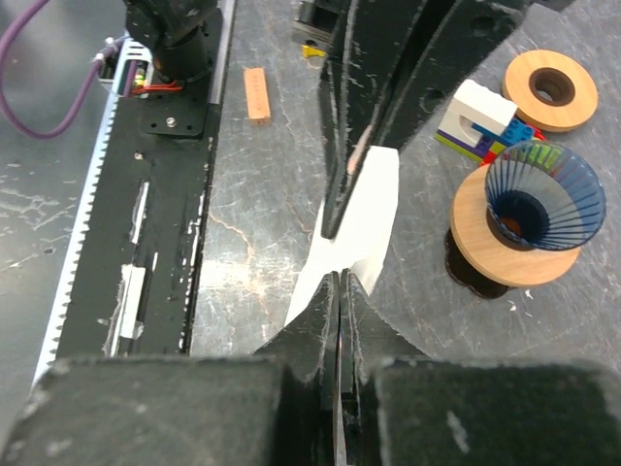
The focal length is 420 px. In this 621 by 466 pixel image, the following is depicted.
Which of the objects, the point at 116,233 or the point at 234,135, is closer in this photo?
the point at 116,233

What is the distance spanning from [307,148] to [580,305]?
0.353 metres

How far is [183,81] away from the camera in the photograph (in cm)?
50.6

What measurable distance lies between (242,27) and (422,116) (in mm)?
485

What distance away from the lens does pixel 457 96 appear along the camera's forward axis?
43.3cm

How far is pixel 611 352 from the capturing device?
41.3 centimetres

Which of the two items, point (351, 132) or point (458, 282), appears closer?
point (351, 132)

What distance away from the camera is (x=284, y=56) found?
54.5cm

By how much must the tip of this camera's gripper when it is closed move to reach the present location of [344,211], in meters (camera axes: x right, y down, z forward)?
(0.004, -0.027, 0.031)

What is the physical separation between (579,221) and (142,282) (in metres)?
0.407

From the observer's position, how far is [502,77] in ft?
1.772

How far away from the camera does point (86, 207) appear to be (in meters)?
0.463

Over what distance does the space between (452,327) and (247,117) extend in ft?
1.098

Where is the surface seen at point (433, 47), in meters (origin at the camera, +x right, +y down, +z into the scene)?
(0.040, -0.060, 0.132)

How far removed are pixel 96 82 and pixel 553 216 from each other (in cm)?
52.8

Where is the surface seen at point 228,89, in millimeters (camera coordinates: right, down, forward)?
(-99, -176, 524)

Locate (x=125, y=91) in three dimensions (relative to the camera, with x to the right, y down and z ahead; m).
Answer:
(-0.219, -0.169, 0.519)

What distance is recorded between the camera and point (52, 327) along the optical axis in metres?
0.419

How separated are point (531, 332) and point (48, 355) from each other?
18.72 inches

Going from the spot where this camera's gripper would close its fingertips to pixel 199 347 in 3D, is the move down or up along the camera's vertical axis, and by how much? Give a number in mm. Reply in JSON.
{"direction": "down", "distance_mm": 93}

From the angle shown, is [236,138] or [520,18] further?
[236,138]

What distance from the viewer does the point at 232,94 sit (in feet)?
1.713

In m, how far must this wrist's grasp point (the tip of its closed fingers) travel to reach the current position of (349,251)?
0.030

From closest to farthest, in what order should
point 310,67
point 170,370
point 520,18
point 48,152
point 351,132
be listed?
point 170,370
point 520,18
point 351,132
point 48,152
point 310,67

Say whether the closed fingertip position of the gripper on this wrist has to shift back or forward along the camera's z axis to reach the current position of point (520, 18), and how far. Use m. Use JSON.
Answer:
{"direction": "back", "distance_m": 0.032}

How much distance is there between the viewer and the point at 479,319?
0.425 metres

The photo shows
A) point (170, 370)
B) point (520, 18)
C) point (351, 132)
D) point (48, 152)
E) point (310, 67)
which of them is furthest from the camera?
point (310, 67)
